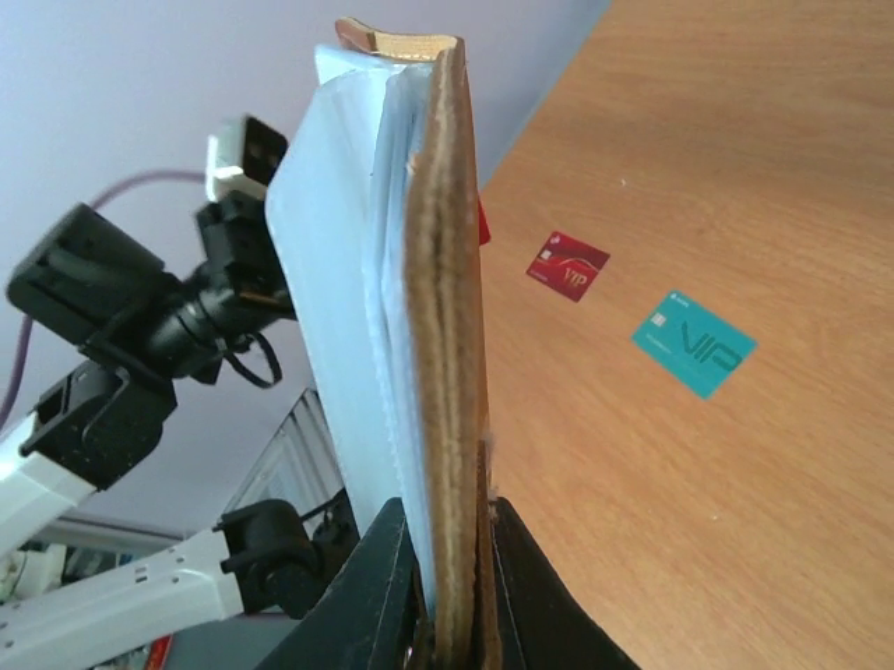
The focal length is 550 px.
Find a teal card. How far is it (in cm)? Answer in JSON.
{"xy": [690, 341], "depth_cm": 41.3}
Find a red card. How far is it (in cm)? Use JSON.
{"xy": [566, 264], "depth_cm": 53.7}
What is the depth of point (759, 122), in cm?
44.7
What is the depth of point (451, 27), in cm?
66.1
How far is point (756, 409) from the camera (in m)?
0.361
